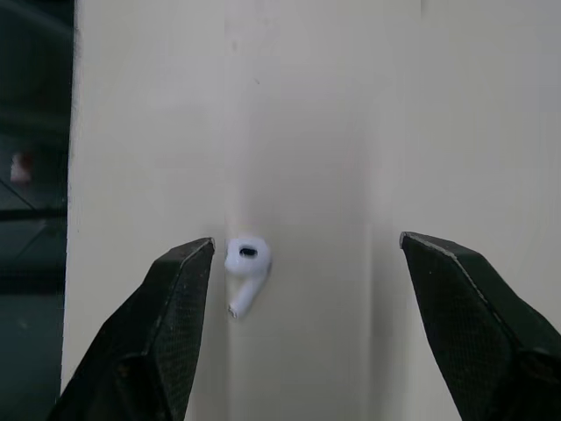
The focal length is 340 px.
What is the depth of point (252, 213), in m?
0.128
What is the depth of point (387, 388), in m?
0.138
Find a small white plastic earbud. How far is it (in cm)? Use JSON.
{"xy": [248, 259], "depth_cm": 12.9}
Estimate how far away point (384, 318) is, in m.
0.137
